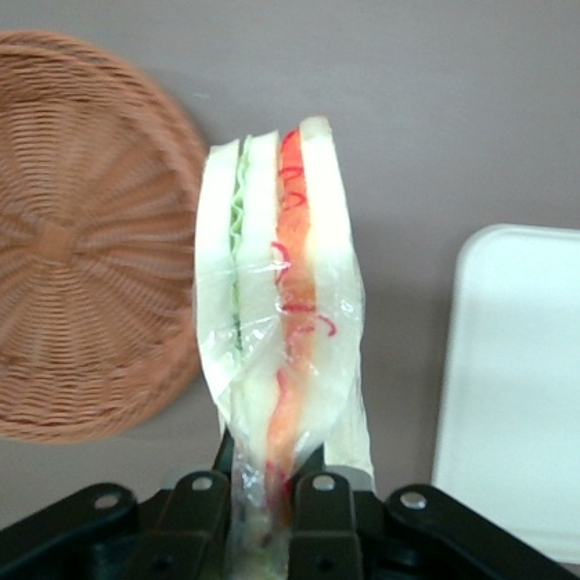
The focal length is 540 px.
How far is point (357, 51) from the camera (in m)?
0.40
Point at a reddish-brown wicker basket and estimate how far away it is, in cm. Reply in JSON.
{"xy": [36, 168], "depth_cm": 40.9}
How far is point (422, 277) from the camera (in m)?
0.42
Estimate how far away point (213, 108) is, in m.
0.41
